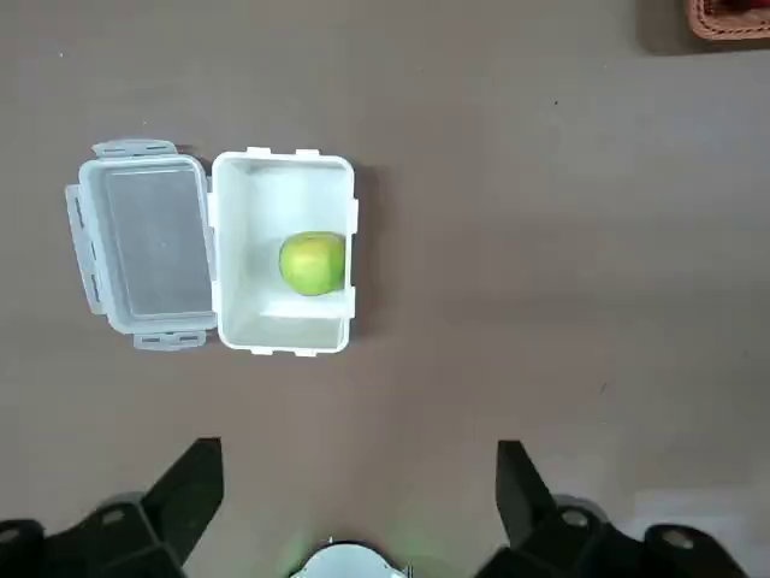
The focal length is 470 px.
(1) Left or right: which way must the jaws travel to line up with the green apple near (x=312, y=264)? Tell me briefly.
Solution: To reach the green apple near (x=312, y=264), the hand has to go left.
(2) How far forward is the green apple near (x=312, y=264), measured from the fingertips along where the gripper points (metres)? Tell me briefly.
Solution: The approach depth from the fingertips to the green apple near (x=312, y=264) is about 0.361 m.
